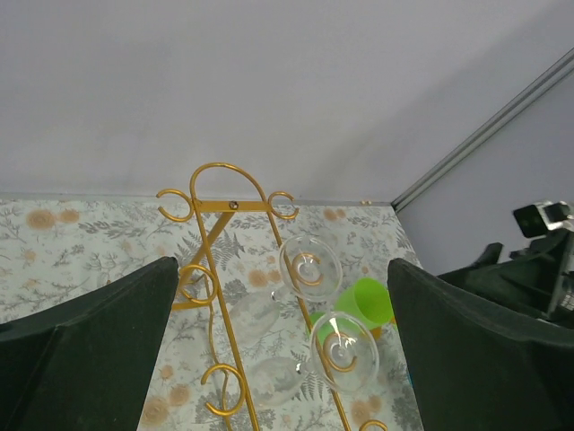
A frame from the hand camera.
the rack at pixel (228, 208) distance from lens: 33.4 cm
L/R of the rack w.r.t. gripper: left
